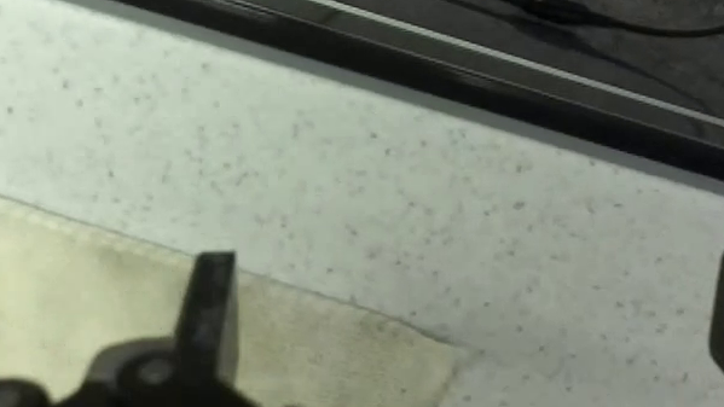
The estimated depth of pixel 193,53 from the camera is 229 mm.
The camera's distance to pixel 40,301 comes out to 243 mm.
In the real scene, pixel 40,301 and pixel 206,150 are separated by 63 mm, point to point.
Judging by eye, pixel 514,73 is 302 mm from the camera.
Along the camera's viewing axis, pixel 38,355 is 248 mm out.
The distance between the lens and pixel 482,216 is 250 mm.
